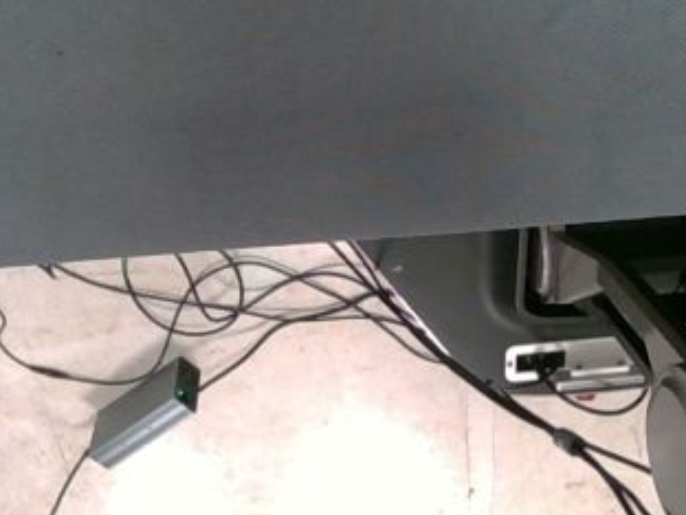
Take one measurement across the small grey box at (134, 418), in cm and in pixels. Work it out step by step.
Physical span ≈ 22.7 cm
Edge pixels: (90, 448), (198, 376)
Apparent span = √((198 − 90)² + (448 − 376)²) = 130 px
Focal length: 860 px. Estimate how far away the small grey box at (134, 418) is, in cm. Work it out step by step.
Depth = focal length × physical span ÷ apparent span = 860 × 22.7 ÷ 130 = 150.2 cm
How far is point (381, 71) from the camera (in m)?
0.211
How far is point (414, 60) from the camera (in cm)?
21.0
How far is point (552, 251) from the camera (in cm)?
86.6
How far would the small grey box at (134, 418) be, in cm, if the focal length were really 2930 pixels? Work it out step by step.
Depth = focal length × physical span ÷ apparent span = 2930 × 22.7 ÷ 130 = 511.6 cm
